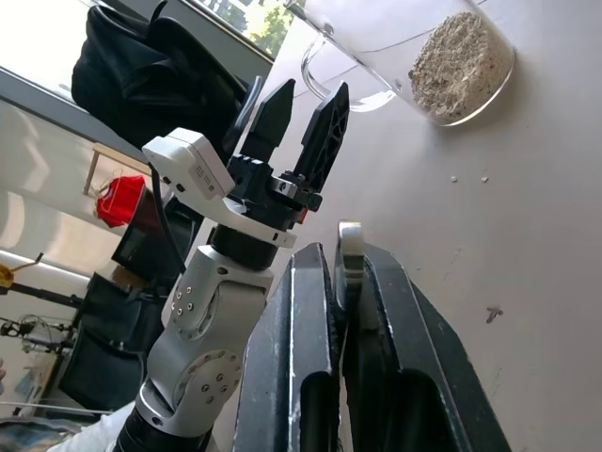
Could you figure out which of pixel (164, 415) and pixel (598, 297) is farther away? Use a full sentence. Of the two, pixel (164, 415) and pixel (598, 297), the farther is pixel (164, 415).
Please report the distance between the lens and pixel (449, 111). Use a full sentence. The camera's distance to pixel (449, 111) comes out to 0.225 metres.
Please verify whether the lens is less than 0.3 metres from pixel (215, 168). Reply YES or NO. YES.
i need the depth for pixel (469, 130)
Use a full sentence. From the lens, pixel (469, 130) is about 0.219 metres away.
